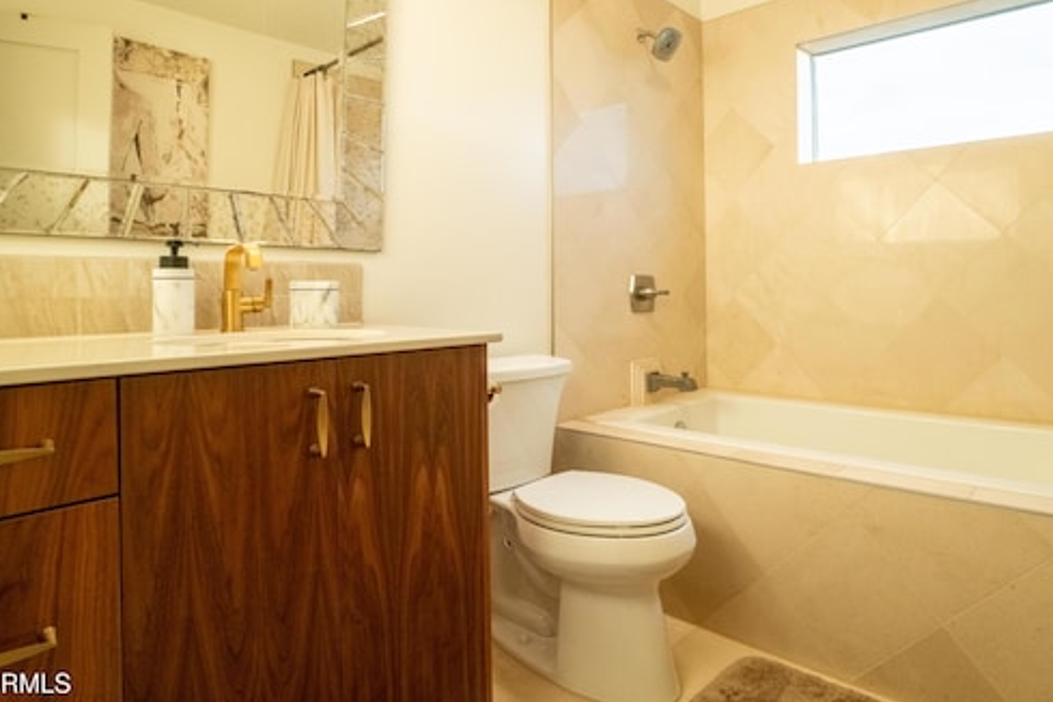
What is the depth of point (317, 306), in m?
1.39
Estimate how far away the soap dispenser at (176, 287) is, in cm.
114.3
